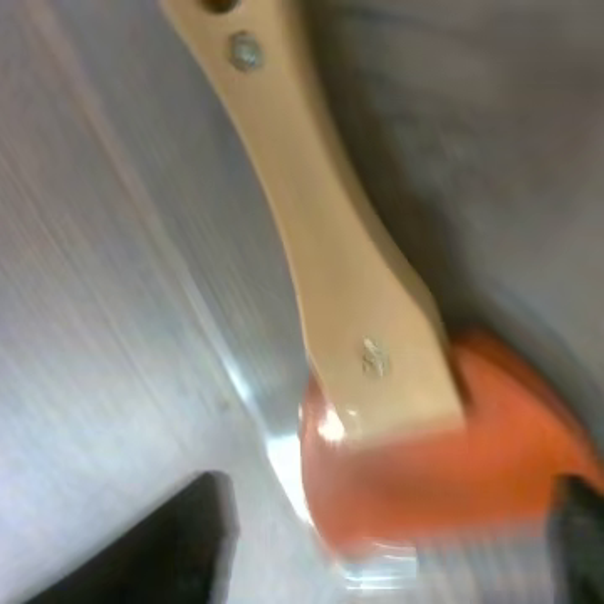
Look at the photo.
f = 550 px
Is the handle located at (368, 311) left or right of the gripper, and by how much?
left: 0.4 centimetres
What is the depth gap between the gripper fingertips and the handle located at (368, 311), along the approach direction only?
4.9 centimetres
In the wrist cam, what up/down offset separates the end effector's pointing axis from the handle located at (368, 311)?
up: 1.3 centimetres
